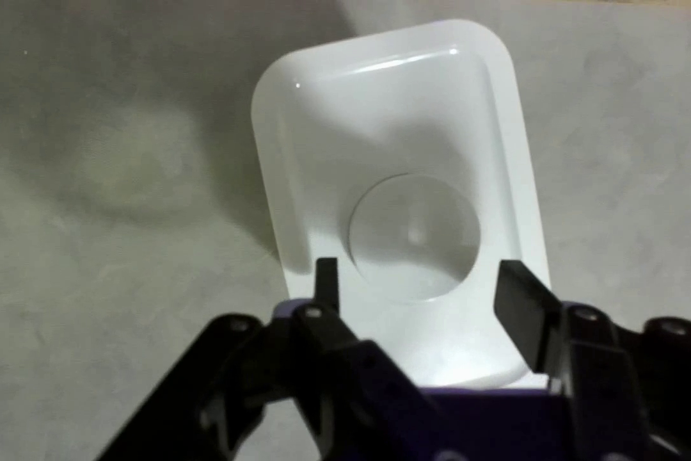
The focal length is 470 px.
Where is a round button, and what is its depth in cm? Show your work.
Position in the image: (414, 237)
Opposite edges: (348, 237), (480, 237)
Span in pixels = 480 − 348 = 132 px
Real span ≈ 5.2 cm
Distance = focal length × real span ÷ span in pixels = 470 × 5.2 ÷ 132 = 18.5 cm
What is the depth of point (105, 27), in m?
0.32
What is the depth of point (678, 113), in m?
0.36
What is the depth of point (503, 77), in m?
0.18
